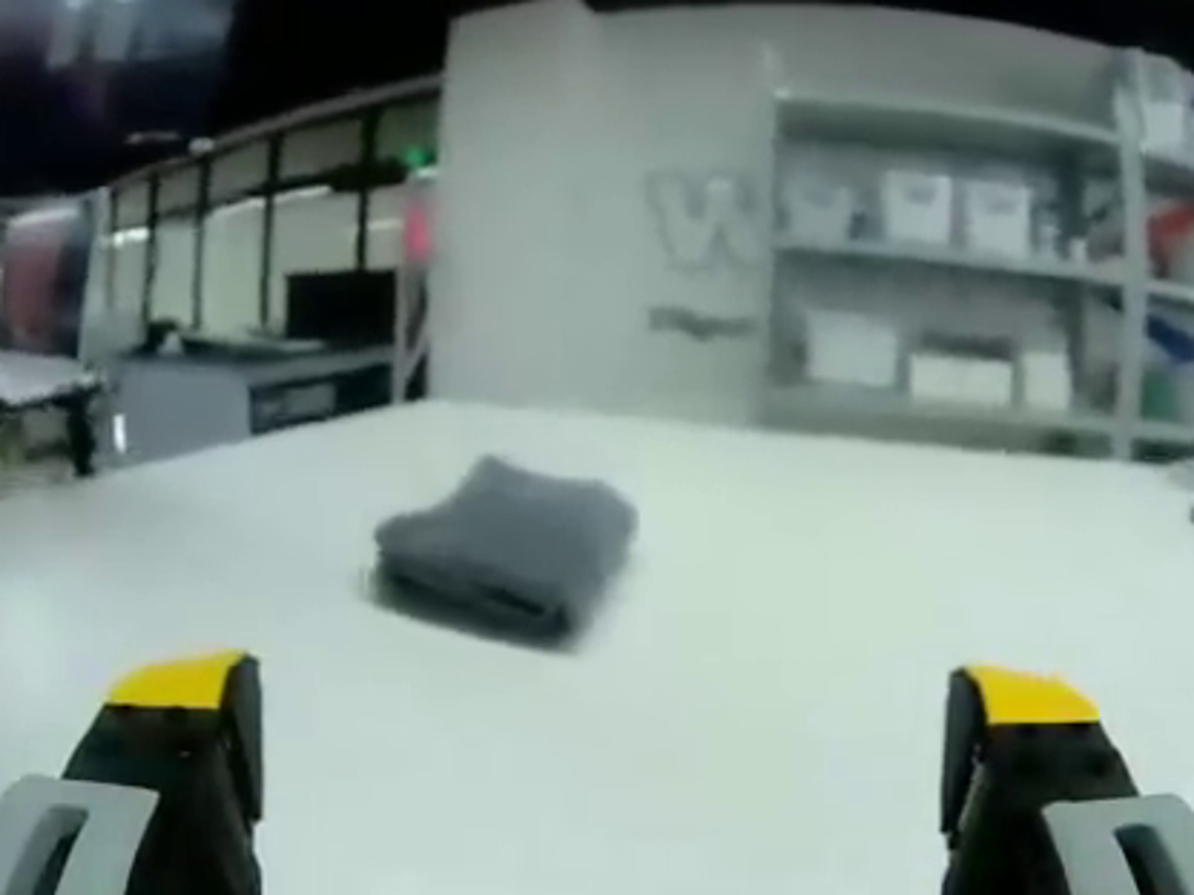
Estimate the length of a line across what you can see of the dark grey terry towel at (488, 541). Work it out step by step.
Actual size ≈ 16.7 cm
Edge pixels: (395, 519), (615, 571)
Apparent size = √((615 − 395)² + (571 − 519)²) = 226 px
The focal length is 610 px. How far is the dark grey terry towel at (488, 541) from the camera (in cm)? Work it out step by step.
Depth = focal length × actual size ÷ apparent size = 610 × 16.7 ÷ 226 = 45.1 cm
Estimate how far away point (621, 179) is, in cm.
280.3
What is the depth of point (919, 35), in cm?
223.9
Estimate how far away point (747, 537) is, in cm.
58.9
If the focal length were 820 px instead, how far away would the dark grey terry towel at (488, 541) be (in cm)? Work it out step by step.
Depth = focal length × actual size ÷ apparent size = 820 × 16.7 ÷ 226 = 60.6 cm
